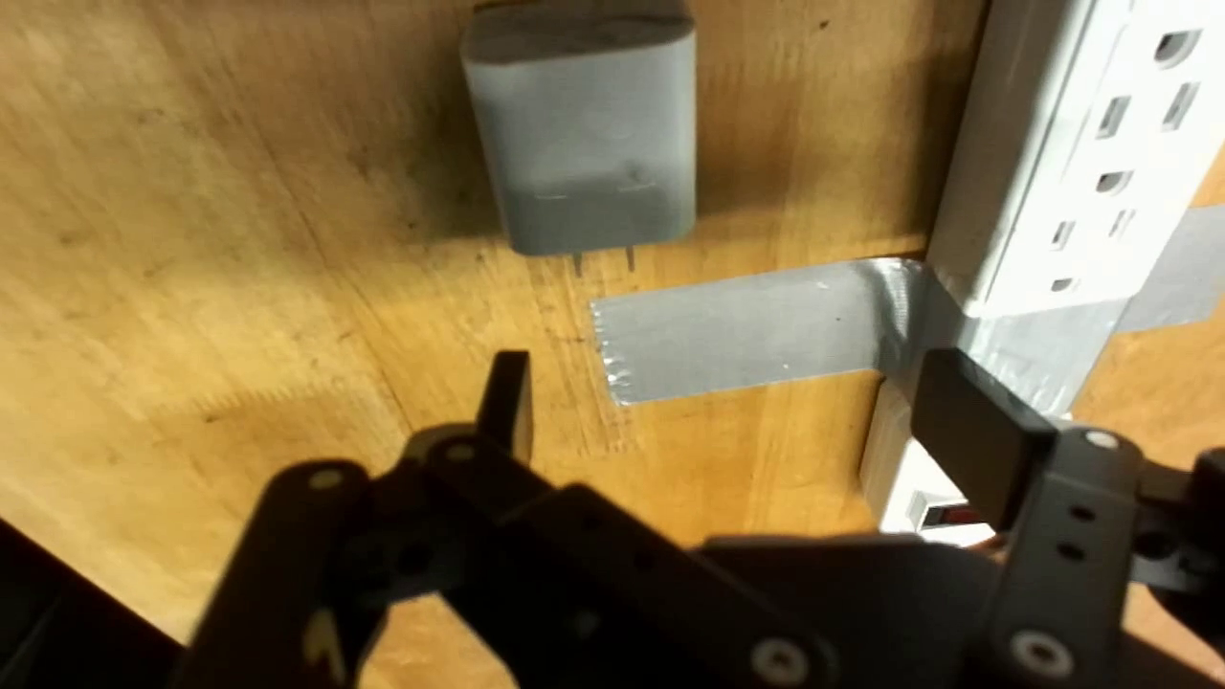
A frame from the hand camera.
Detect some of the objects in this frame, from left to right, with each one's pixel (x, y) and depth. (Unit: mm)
white power adapter: [585, 110]; 129 mm
silver duct tape strip: [882, 315]; 209 mm
white power strip: [1089, 129]; 139 mm

